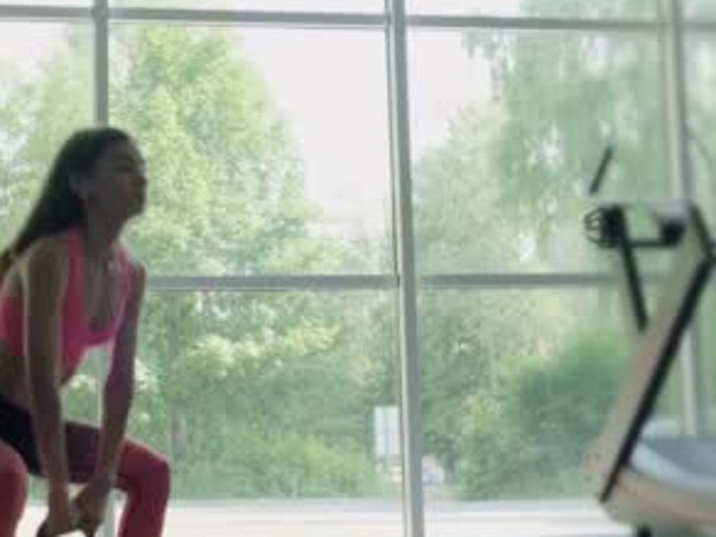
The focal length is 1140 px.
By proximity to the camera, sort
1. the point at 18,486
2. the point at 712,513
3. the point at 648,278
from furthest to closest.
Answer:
the point at 648,278, the point at 712,513, the point at 18,486

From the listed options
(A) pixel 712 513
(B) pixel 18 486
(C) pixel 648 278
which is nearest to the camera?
(B) pixel 18 486

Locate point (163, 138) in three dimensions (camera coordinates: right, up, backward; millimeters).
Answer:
(-797, 533, -4603)

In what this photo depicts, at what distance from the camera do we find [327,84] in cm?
482

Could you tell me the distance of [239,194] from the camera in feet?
15.3

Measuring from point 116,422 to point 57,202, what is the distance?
48 centimetres

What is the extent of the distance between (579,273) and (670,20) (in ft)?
3.50

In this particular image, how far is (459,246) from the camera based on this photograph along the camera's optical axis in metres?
4.81

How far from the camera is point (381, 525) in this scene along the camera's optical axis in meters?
4.64

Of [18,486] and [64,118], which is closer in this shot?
[18,486]

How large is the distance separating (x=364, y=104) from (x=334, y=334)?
3.25 ft

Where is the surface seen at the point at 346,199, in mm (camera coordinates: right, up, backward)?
(-49, 287, -4775)

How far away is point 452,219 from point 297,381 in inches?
36.9

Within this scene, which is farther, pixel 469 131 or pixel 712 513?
pixel 469 131

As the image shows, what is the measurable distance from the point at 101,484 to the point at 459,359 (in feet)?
8.89

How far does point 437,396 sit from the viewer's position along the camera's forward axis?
4.74 meters

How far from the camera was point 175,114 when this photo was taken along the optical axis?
463 centimetres

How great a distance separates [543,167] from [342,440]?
4.66 ft

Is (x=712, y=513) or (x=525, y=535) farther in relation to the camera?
(x=525, y=535)

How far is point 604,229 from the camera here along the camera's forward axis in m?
4.21

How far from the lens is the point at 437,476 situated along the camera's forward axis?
4.68m

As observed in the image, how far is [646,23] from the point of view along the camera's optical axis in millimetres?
4784

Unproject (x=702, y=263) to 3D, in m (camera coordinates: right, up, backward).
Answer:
(1.08, 0.01, -3.74)
